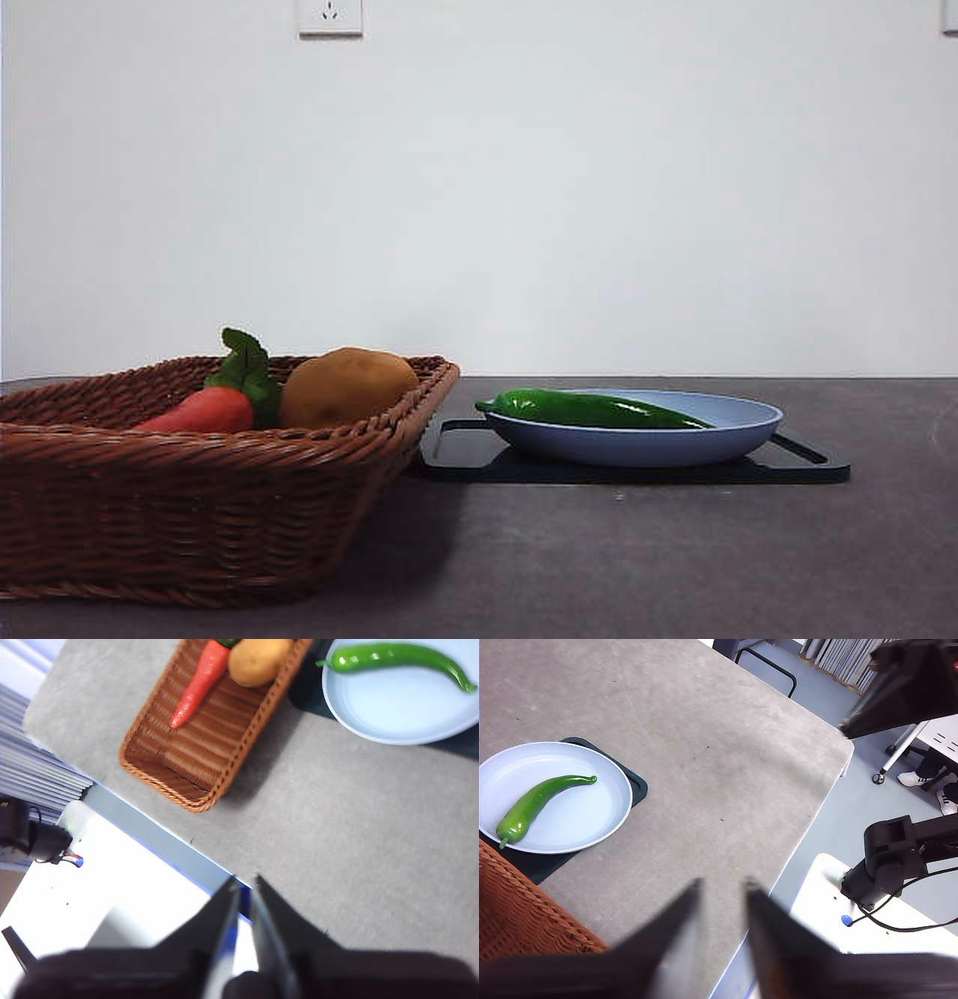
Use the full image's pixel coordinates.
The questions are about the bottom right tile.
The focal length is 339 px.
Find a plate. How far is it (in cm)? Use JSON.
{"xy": [584, 826], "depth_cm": 47.4}
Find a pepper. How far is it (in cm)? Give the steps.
Position in the image: (535, 803)
Endpoints: (498, 835), (576, 775)
Apparent size = sqrt((576 - 498)^2 + (835 - 775)^2) = 98 px
Physical size: about 13.8 cm
Distance from the camera = focal length * physical size / apparent size = 339 * 13.8 / 98 = 47.7 cm
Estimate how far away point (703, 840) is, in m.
0.531
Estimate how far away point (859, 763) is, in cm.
243.6
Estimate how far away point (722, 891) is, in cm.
48.4
